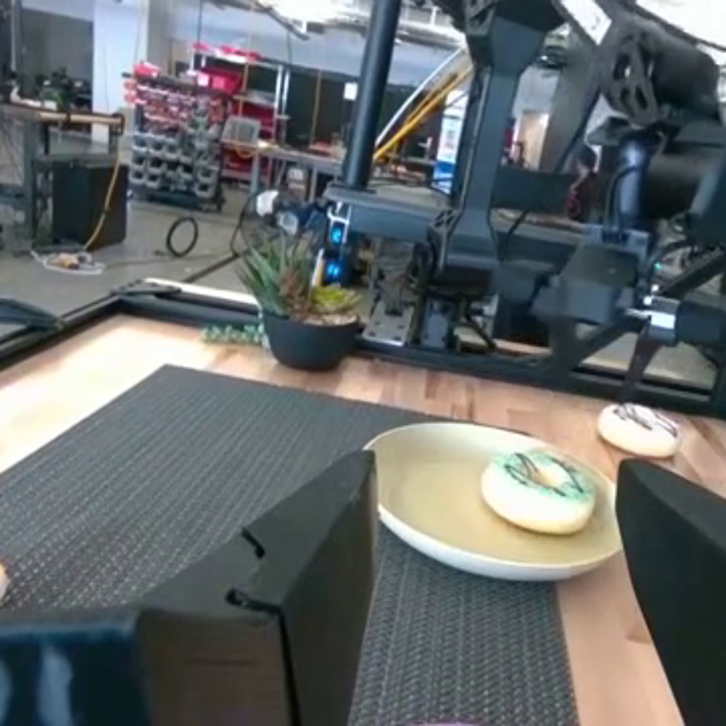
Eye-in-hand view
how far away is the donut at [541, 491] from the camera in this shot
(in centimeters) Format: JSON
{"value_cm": 43.7}
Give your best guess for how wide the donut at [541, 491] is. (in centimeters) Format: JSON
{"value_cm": 7.6}
